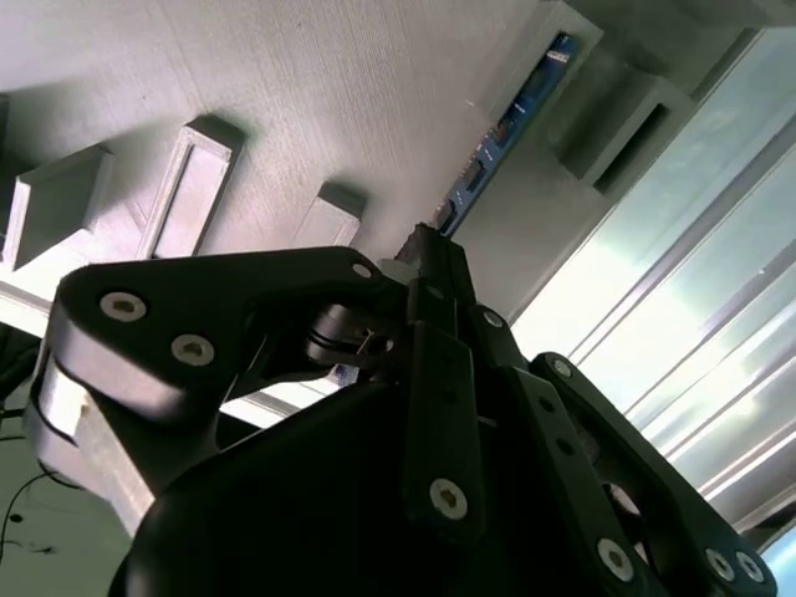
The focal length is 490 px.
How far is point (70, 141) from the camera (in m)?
0.169
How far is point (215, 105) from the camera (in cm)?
16.2
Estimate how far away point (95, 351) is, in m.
0.068
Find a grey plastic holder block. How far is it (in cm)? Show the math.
Location: (208, 146)
Edges: (162, 183), (217, 202)
Span in pixels = √((217 − 162)² + (202 − 183)²) = 58 px
Physical span ≈ 1.8 cm
Distance from the camera = focal length × physical span ÷ span in pixels = 490 × 1.8 ÷ 58 = 15.2 cm
